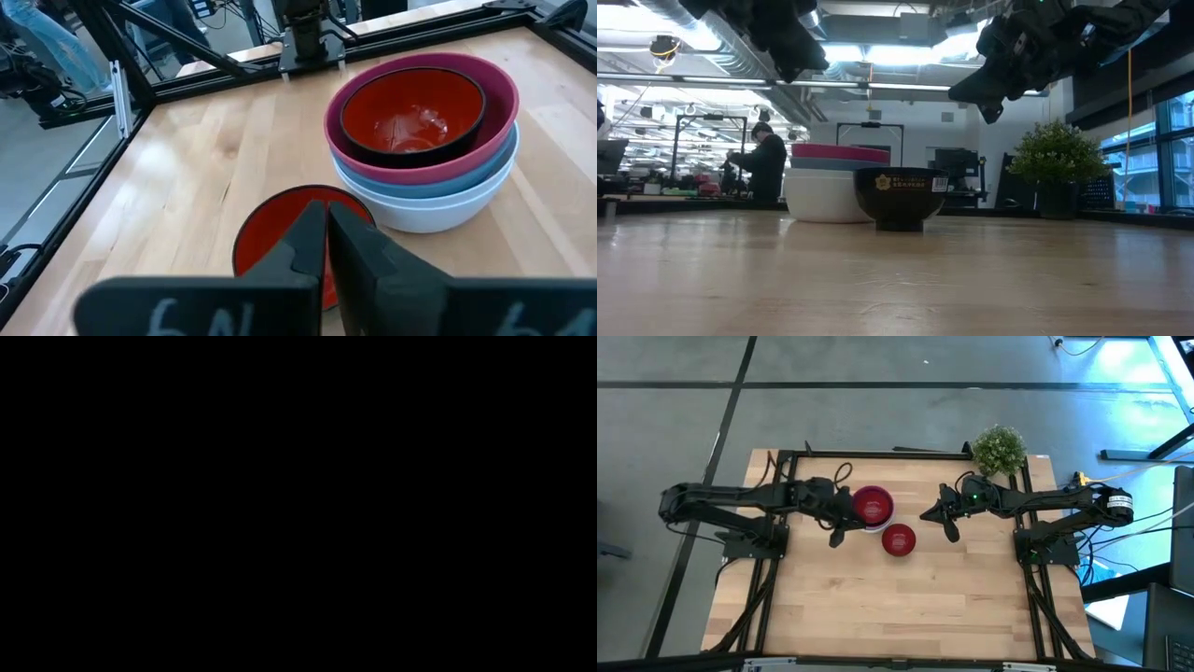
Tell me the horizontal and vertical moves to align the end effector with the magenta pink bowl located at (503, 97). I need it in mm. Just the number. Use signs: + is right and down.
+148, -24
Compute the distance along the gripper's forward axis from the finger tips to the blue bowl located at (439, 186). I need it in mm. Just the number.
98
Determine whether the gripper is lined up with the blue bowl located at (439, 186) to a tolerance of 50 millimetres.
no
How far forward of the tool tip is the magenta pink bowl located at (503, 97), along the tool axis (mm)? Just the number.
138
